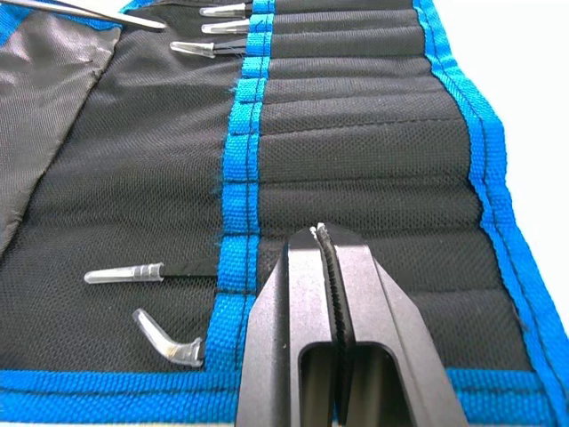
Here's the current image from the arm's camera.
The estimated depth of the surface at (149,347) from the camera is 0.094 m.
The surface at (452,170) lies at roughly 0.112 m from the camera.
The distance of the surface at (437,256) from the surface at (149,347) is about 0.086 m.
